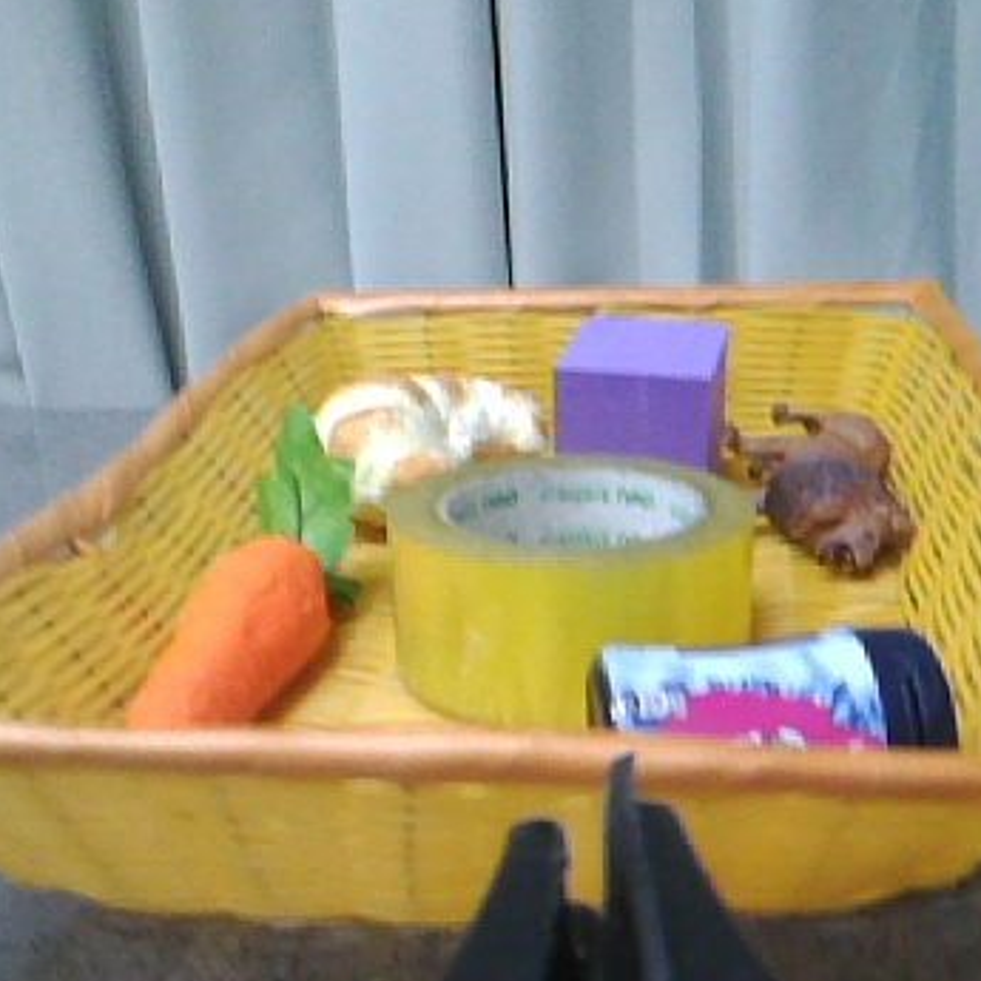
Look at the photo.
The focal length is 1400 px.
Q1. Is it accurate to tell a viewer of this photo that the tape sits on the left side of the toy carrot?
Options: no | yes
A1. no

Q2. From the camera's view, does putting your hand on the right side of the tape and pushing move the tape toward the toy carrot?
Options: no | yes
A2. yes

